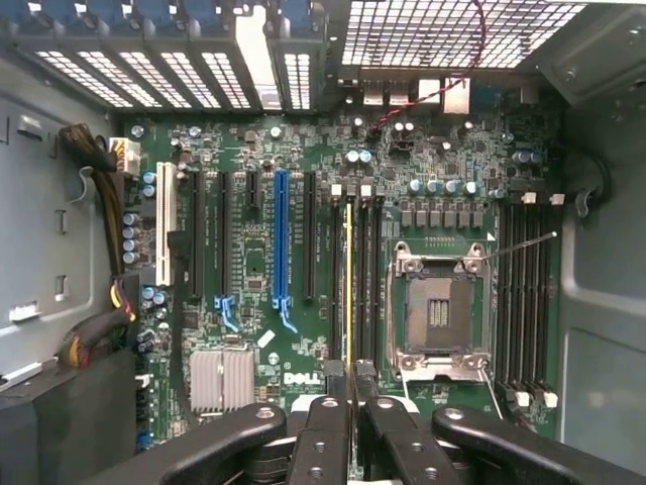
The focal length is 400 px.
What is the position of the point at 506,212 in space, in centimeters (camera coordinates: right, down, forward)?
(13.5, -2.5, 29.0)

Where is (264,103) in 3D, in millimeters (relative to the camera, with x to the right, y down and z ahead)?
(-39, -97, 268)

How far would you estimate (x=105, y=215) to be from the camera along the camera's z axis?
0.276 meters

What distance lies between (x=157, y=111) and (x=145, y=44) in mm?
106

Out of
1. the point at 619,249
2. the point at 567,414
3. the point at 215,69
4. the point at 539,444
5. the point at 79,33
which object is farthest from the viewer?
the point at 567,414

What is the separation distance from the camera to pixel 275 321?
0.960 ft

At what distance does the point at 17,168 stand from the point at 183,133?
0.375ft

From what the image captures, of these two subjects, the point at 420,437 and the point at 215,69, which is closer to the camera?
the point at 420,437

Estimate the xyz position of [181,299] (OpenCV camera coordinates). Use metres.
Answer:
(-0.101, 0.037, 0.285)

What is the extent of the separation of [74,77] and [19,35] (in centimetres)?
4.0

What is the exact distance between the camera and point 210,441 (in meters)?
0.088

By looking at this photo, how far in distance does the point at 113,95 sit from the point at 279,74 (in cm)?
11.4

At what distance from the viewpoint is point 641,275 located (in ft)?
0.746

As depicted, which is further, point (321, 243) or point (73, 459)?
point (321, 243)

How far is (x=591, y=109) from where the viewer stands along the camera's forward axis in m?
0.262

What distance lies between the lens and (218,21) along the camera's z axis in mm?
178

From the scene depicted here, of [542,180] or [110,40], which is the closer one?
[110,40]

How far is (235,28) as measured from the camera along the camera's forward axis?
18.0 cm

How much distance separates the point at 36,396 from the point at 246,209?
0.541ft

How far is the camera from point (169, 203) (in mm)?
275

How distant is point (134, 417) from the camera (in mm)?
268

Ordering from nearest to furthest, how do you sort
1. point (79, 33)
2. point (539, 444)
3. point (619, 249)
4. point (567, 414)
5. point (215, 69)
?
point (539, 444) < point (79, 33) < point (215, 69) < point (619, 249) < point (567, 414)

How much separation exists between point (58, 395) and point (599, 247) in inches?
13.00
